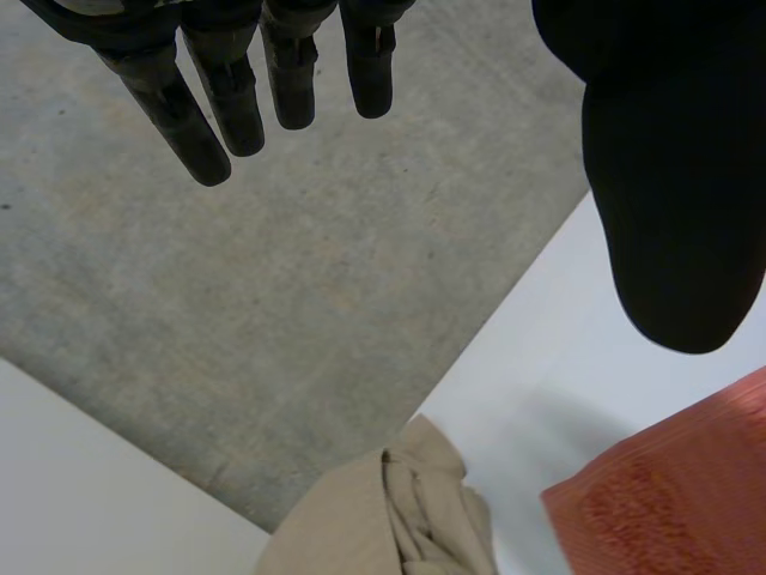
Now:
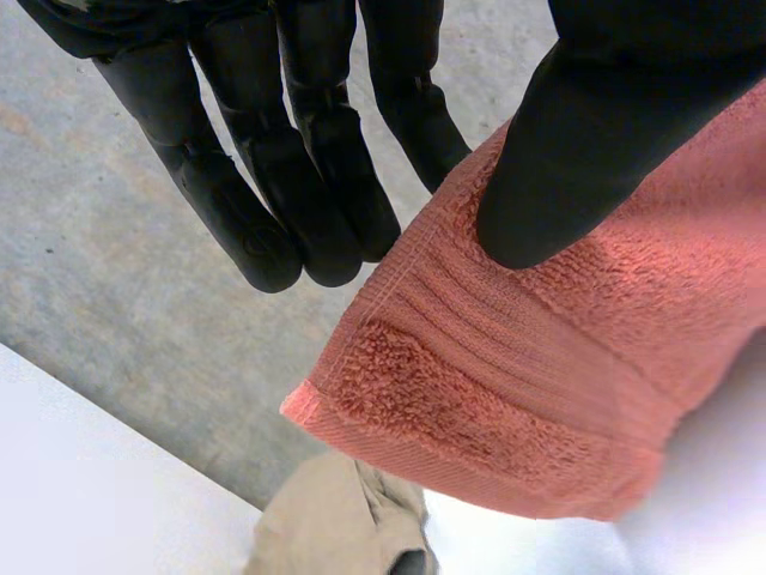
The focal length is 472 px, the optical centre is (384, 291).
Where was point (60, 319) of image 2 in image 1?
[22, 292]
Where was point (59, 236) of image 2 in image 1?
[15, 187]
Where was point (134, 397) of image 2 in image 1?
[117, 390]
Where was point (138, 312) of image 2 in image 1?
[116, 281]
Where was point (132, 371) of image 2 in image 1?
[112, 358]
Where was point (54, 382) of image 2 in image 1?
[13, 371]
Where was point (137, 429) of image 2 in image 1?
[121, 432]
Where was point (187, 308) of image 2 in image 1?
[176, 276]
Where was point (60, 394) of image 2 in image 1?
[16, 386]
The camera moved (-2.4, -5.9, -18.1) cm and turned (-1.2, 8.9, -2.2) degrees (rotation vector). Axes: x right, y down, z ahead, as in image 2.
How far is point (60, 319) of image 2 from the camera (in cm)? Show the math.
In image 1: (22, 292)
Lens distortion: small
Corrected for the turn = (22, 292) rotated by (1.2, -8.9, 2.2) degrees = (-111, 264)
Shift in x = -111 - 60 = -171 px
Pixels from centre = -111 - 384 = -495 px
Depth = (focal length * move right - pixels from centre * move ahead) / shift = (472 * (-2.4) - (-495) * (-18.1)) / (-171) = (-1132.8 - 8959.5) / (-171) = -10092.3 / (-171) = 59.0 cm
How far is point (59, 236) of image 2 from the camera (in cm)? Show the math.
In image 1: (15, 187)
Lens distortion: small
Corrected for the turn = (15, 187) rotated by (1.2, -8.9, 2.2) degrees = (-118, 142)
Shift in x = -118 - 59 = -177 px
Pixels from centre = -118 - 384 = -502 px
Depth = (focal length * move right - pixels from centre * move ahead) / shift = (472 * (-2.4) - (-502) * (-18.1)) / (-177) = (-1132.8 - 9086.2) / (-177) = -10219 / (-177) = 57.7 cm
